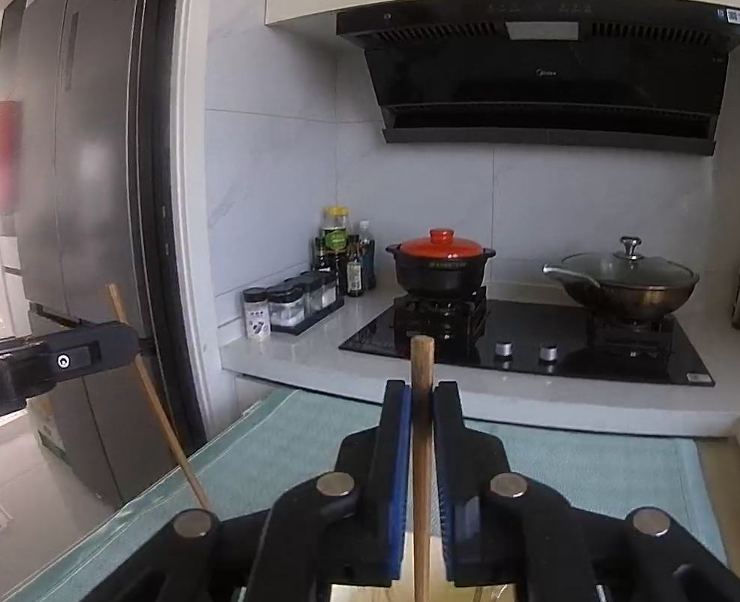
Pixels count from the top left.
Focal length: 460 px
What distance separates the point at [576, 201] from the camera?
44 in
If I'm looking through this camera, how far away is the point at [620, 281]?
31 in
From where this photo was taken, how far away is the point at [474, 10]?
30 in
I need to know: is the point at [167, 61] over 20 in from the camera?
Yes
